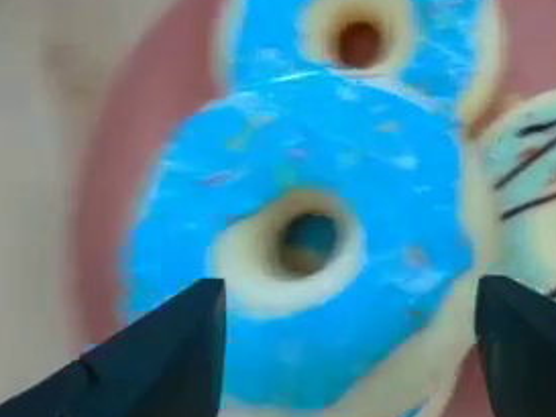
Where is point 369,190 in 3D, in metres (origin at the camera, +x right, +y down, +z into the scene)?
(0.017, -0.003, 0.124)

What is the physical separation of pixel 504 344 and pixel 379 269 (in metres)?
0.03

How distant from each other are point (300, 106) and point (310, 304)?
0.04 meters

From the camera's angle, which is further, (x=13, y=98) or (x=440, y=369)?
(x=13, y=98)

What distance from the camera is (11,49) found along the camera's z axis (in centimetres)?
24.0

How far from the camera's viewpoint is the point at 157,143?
210mm

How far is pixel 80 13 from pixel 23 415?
203mm

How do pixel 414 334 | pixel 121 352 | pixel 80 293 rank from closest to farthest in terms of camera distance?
pixel 121 352 → pixel 414 334 → pixel 80 293

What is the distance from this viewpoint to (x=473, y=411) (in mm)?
173

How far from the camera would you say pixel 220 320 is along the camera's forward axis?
0.10 metres

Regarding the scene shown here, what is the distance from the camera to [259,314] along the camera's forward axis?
0.399 ft

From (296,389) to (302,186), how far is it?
3.8 centimetres

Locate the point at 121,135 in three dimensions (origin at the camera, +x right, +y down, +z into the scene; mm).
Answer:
(-49, -23, 209)

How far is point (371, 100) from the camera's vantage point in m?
0.13

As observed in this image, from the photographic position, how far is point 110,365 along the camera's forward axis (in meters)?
0.07

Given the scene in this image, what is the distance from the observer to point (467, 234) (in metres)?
0.12

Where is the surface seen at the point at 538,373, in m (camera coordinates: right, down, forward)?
(0.033, 0.021, 0.083)

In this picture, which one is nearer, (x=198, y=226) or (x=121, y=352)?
(x=121, y=352)

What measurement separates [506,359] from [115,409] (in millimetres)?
55

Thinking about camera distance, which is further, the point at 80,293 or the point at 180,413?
the point at 80,293

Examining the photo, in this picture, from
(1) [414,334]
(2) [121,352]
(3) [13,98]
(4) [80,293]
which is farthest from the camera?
(3) [13,98]

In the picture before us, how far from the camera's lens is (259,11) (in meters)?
0.18

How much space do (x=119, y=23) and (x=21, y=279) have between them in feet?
0.31
